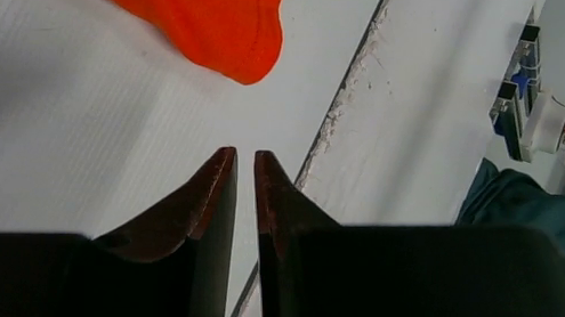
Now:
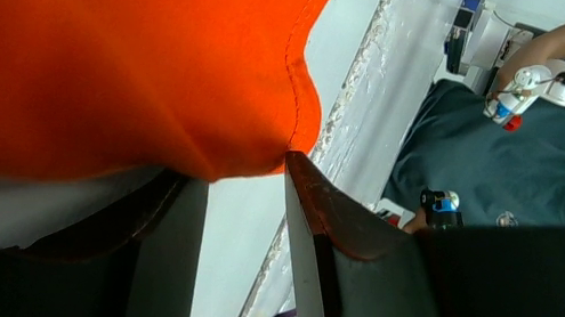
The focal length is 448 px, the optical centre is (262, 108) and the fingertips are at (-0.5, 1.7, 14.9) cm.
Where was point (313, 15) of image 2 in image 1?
out of view
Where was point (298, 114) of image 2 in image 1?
[258, 37]
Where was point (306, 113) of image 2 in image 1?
[267, 43]
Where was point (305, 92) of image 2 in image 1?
[269, 28]
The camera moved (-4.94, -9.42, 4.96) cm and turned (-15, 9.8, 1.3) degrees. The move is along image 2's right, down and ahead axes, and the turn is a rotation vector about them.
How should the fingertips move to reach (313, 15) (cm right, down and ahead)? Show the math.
In image 1: out of view, so can't triangulate
Depth ≈ 15.6 cm
Right of the camera = (x - centre x) * depth / focal length = (313 - 262) * 15.6 / 448 = 1.8 cm
Down from the camera = (y - centre y) * depth / focal length = (15 - 108) * 15.6 / 448 = -3.2 cm
Offset = (right, down, depth) - fingertips = (1.8, -3.2, 15.6) - (-0.5, 1.7, 14.9) = (2.3, -4.9, 0.7) cm
Between the fingers? no
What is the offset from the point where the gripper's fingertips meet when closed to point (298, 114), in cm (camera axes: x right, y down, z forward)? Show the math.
In image 1: (258, 37)
Lens distortion: small
Corrected for the turn = (258, 37) rotated by (15, -9.8, -1.3) degrees = (173, -93)
Parallax in y = -93 - 114 = -207 px
Pixels from centre = -93 - 108 = -201 px
Depth = (focal length * move down - pixels from centre * move ahead) / parallax = (448 * (-9.42) - (-201) * 4.96) / (-207) = (-4220.16 - (-996.96)) / (-207) = -3223.2 / (-207) = 15.6 cm
Right of the camera = (x - centre x) * depth / focal length = (298 - 262) * 15.6 / 448 = 1.3 cm
Down from the camera = (y - centre y) * depth / focal length = (114 - 108) * 15.6 / 448 = 0.2 cm
Offset = (right, down, depth) - fingertips = (1.3, 0.2, 15.6) - (-0.5, 1.7, 14.9) = (1.8, -1.5, 0.7) cm
Between the fingers? no
